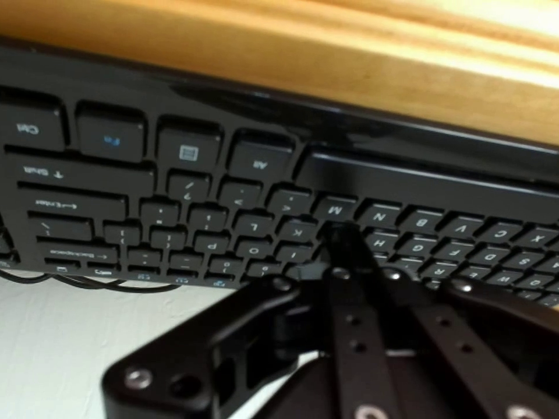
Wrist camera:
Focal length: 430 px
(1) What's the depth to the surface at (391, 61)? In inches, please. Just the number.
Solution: 5.1
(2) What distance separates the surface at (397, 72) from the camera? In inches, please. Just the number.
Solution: 5.2
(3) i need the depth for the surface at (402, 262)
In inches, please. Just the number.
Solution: 8.2
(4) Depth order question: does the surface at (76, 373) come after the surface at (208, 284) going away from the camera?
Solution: yes
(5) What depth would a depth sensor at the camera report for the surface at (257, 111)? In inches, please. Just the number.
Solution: 5.1
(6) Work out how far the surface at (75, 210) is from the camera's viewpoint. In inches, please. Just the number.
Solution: 6.4
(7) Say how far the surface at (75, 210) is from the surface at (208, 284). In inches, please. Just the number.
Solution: 3.2
